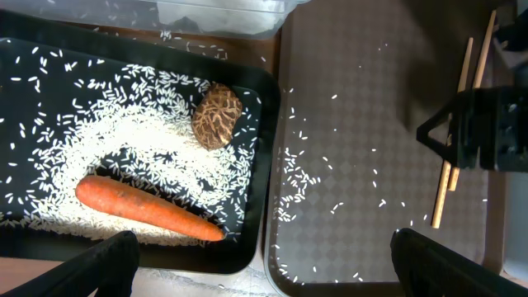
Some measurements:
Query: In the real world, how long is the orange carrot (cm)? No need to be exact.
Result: 14
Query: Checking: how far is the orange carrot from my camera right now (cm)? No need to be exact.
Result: 23
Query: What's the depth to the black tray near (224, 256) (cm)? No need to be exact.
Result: 26
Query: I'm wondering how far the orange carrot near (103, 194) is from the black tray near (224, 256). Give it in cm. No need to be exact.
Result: 13
